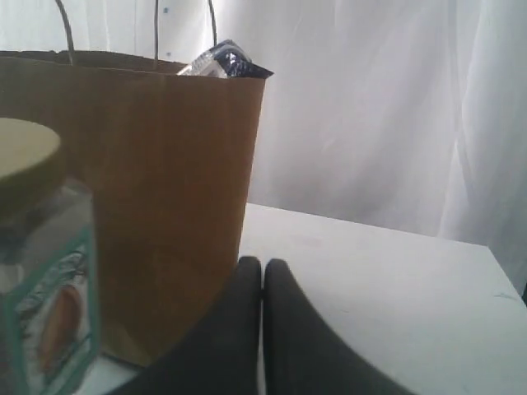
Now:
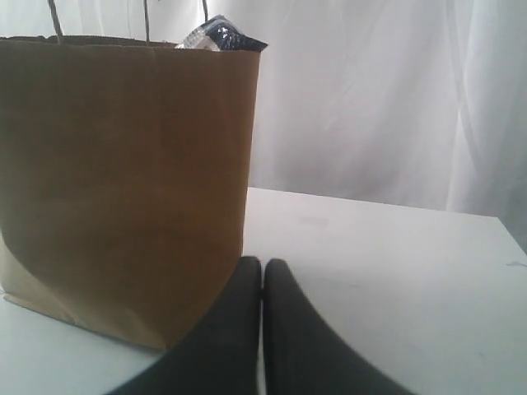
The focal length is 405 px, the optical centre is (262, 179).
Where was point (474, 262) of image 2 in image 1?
[463, 293]
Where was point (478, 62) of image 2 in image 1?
[476, 94]
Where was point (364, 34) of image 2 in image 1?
[367, 61]
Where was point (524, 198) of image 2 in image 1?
[514, 229]
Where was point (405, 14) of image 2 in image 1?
[408, 44]
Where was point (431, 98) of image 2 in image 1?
[428, 126]
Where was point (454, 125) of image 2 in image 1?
[450, 153]
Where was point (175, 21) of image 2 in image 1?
[183, 36]
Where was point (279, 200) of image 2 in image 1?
[275, 217]
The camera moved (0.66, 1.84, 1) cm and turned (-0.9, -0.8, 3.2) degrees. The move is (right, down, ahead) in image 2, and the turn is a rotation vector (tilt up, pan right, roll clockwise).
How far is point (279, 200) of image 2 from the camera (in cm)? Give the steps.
Match in image 1: (275, 217)
Lens distortion: small
Corrected for the turn = (275, 217) rotated by (0.9, 0.8, -3.2) degrees = (283, 210)
Shift in y = 210 − 200 = 10 px
Pixels from centre = 210 − 179 = 31 px
Depth = (focal length × move down − pixels from centre × move ahead) ÷ shift = (405 × 1.84 − 31 × 1) ÷ 10 = (745.2 − 31) ÷ 10 = 714.2 ÷ 10 = 71.4 cm
